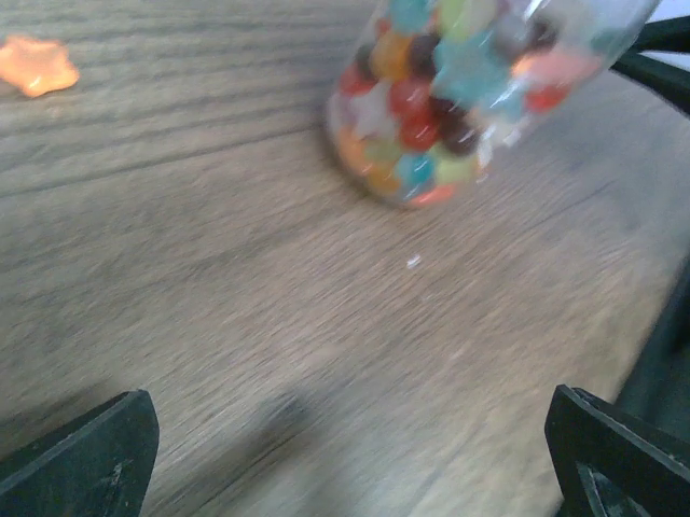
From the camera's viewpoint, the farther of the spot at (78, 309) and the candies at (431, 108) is the candies at (431, 108).
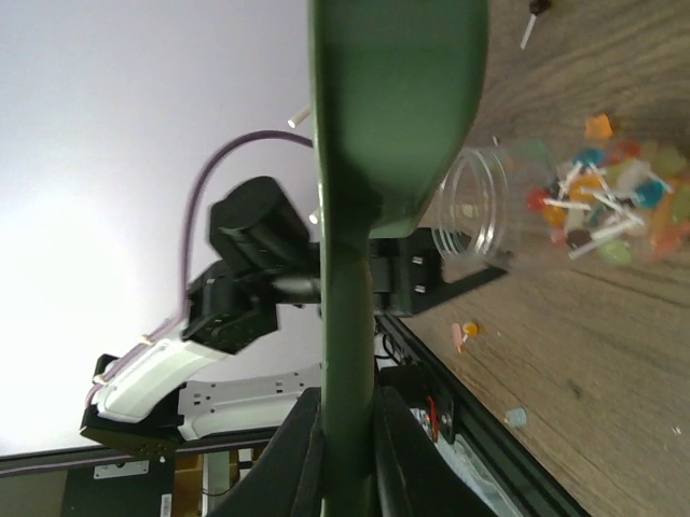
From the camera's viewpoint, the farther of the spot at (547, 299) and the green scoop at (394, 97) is the spot at (547, 299).
